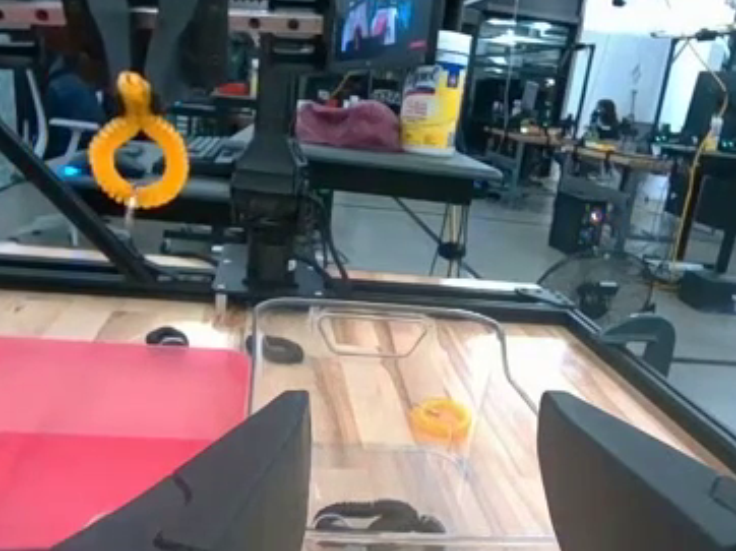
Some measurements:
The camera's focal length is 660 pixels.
<question>How far ahead of the fingertips, in the direction they point, is the orange keychain located at (137,198)?
[A] 12.2 inches [B] 18.6 inches [C] 8.0 inches [D] 5.3 inches</question>
<answer>C</answer>
<question>To grab the orange keychain located at (137,198), do I steer left or right?
[A] right [B] left</question>
<answer>B</answer>
